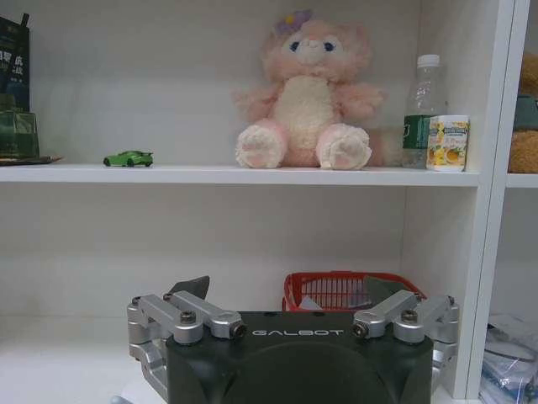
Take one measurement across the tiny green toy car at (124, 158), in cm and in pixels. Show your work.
True span ~ 7.6 cm
Opposite edges: (104, 158), (152, 158)
Apparent span = 152 - 104 = 48 px
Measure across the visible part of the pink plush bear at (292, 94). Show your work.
True span ~ 23.1 cm
Opposite edges: (242, 93), (382, 96)
Apparent span = sqrt((382 - 242)**2 + (96 - 93)**2) = 140 px
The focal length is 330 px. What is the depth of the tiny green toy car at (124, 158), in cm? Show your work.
Distance from the camera = focal length * true span / apparent span = 330 * 7.6 / 48 = 52.2 cm
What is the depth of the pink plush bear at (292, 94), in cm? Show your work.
Distance from the camera = focal length * true span / apparent span = 330 * 23.1 / 140 = 54.5 cm
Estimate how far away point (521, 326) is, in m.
0.68
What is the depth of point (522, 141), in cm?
45.9
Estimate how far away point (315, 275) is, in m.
0.71
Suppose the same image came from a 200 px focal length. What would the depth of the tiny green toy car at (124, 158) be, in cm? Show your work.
Distance from the camera = focal length * true span / apparent span = 200 * 7.6 / 48 = 31.7 cm
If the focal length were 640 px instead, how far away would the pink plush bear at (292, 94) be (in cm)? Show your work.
Distance from the camera = focal length * true span / apparent span = 640 * 23.1 / 140 = 105.6 cm
